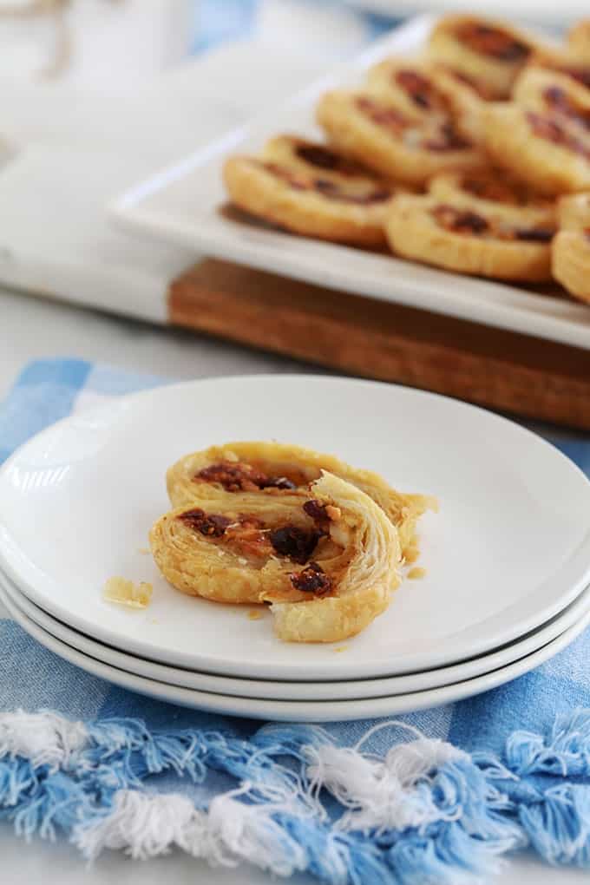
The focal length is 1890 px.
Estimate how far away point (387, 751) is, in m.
0.466
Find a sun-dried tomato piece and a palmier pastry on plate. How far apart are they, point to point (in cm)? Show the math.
Sun-dried tomato piece: at (240, 477), depth ≈ 51.0 cm
Palmier pastry on plate: at (283, 481), depth ≈ 51.1 cm
Gap in the image plane ≈ 1.2 cm
Depth gap = 51.1 − 51.0 = 0.1 cm
Straight-line distance = √(gap in the image plane² + depth gap²) = √(1.2² + 0.1²) = 1.2 cm
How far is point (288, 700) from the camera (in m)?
0.451
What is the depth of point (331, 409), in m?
0.567
